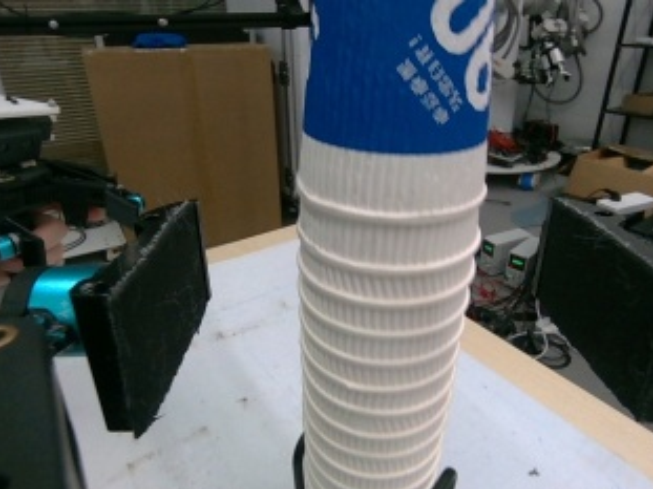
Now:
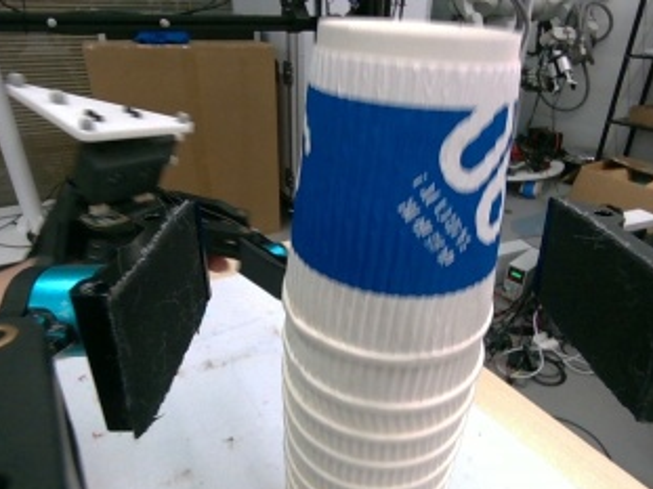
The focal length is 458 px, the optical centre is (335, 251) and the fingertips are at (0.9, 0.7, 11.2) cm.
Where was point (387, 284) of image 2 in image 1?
[390, 142]
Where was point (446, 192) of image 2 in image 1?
[438, 52]
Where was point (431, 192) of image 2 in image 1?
[425, 52]
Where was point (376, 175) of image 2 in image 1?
[377, 39]
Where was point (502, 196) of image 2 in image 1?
[488, 69]
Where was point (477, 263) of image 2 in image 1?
[469, 128]
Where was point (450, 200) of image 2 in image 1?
[442, 61]
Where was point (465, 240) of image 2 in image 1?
[456, 101]
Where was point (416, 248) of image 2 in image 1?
[415, 103]
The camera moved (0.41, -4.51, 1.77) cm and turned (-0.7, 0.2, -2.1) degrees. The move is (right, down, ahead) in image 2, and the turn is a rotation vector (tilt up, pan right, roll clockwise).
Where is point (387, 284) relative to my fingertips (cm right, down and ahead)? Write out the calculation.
Same point in image 1: (390, 142)
Lens distortion: small
Corrected for the turn = (390, 142) rotated by (0.7, -0.2, 2.1) degrees = (393, 138)
Parallax in y = 138 − 284 = -146 px
Pixels from centre = 138 − 251 = -113 px
Depth = (focal length × move down − pixels from centre × move ahead) ÷ parallax = (458 × (-4.51) − (-113) × 1.77) ÷ (-146) = (-2065.58 − (-200.01)) ÷ (-146) = -1865.57 ÷ (-146) = 12.8 cm
Right of the camera = (x − centre x) × depth ÷ focal length = (387 − 335) × 12.8 ÷ 458 = 1.5 cm
Down from the camera = (y − centre y) × depth ÷ focal length = (284 − 251) × 12.8 ÷ 458 = 0.9 cm
From the fingertips = (right, down, depth) − fingertips = (1.5, 0.9, 12.8) − (0.9, 0.7, 11.2) = (0.6, 0.2, 1.6) cm
Between the fingers? maybe
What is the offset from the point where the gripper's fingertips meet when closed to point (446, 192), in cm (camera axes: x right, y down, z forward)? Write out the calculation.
Same point in image 1: (438, 52)
Lens distortion: small
Corrected for the turn = (438, 52) rotated by (0.7, -0.2, 2.1) degrees = (444, 49)
Parallax in y = 49 − 192 = -143 px
Pixels from centre = 49 − 251 = -202 px
Depth = (focal length × move down − pixels from centre × move ahead) ÷ parallax = (458 × (-4.51) − (-202) × 1.77) ÷ (-143) = (-2065.58 − (-357.54)) ÷ (-143) = -1708.04 ÷ (-143) = 11.9 cm
Right of the camera = (x − centre x) × depth ÷ focal length = (446 − 335) × 11.9 ÷ 458 = 2.9 cm
Down from the camera = (y − centre y) × depth ÷ focal length = (192 − 251) × 11.9 ÷ 458 = -1.5 cm
From the fingertips = (right, down, depth) − fingertips = (2.9, -1.5, 11.9) − (0.9, 0.7, 11.2) = (2.0, -2.2, 0.7) cm
Between the fingers? no
